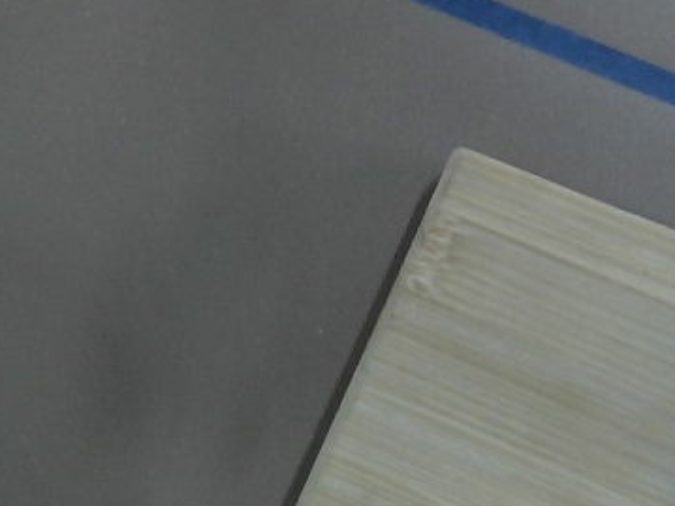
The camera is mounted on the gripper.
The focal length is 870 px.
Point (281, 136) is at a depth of 0.253 m.
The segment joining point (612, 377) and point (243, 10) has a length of 0.150 m.
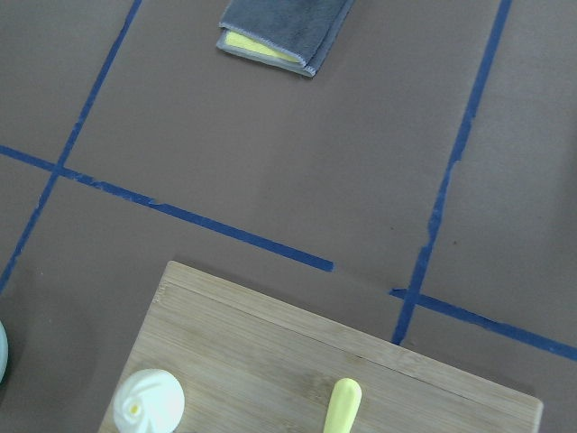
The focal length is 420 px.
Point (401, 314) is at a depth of 0.359 m.
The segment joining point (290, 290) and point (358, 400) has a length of 0.108 m.
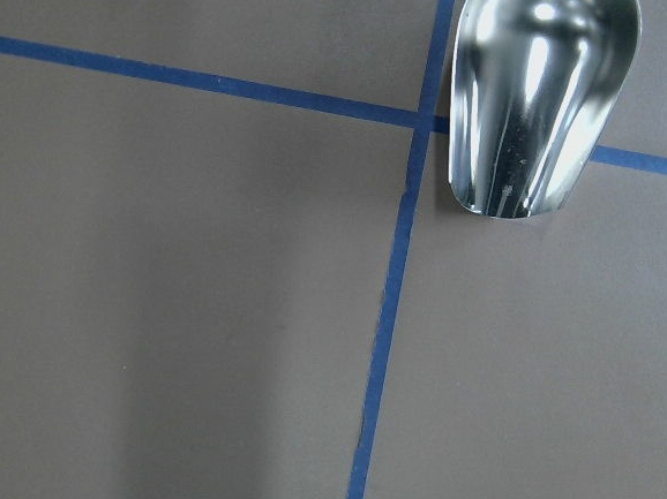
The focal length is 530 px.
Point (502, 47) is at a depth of 0.295 m.
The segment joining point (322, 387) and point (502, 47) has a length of 0.225 m.
